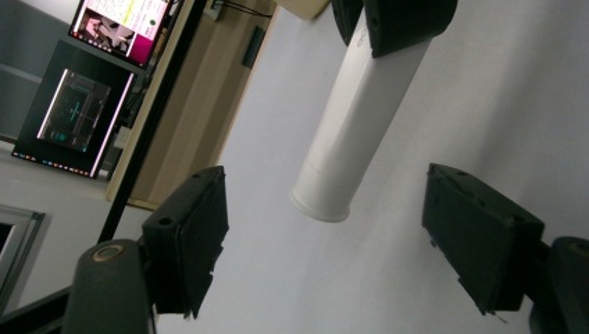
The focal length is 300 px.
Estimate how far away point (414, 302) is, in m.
0.135
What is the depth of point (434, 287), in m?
0.130
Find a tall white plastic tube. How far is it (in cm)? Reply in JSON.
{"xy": [372, 80], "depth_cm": 9.7}
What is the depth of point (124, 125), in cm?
161.4
